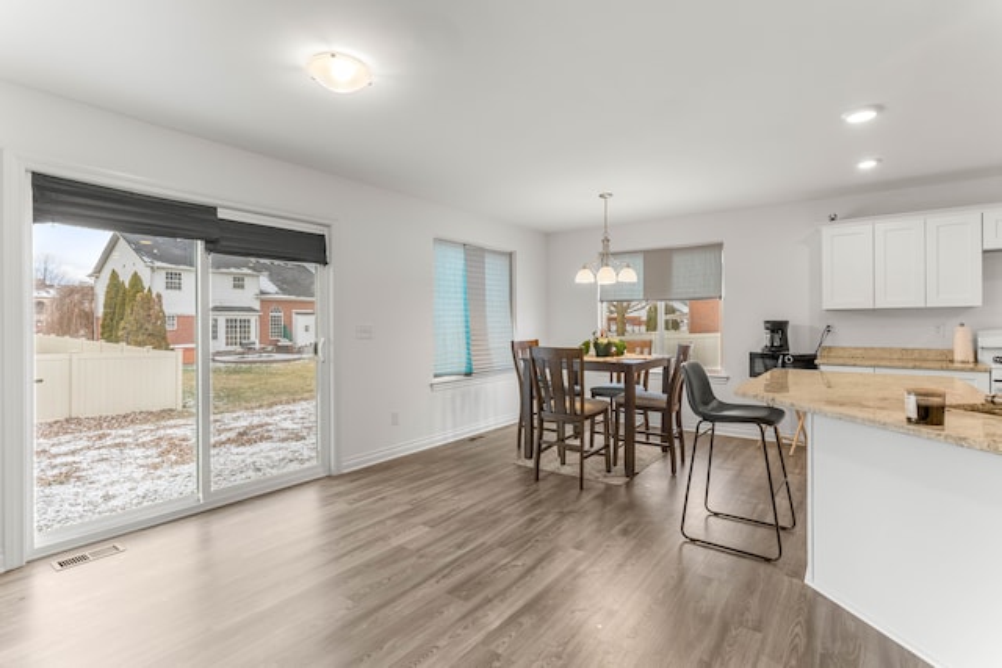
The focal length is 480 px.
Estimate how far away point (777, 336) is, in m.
4.895
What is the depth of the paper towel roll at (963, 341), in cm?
413.7
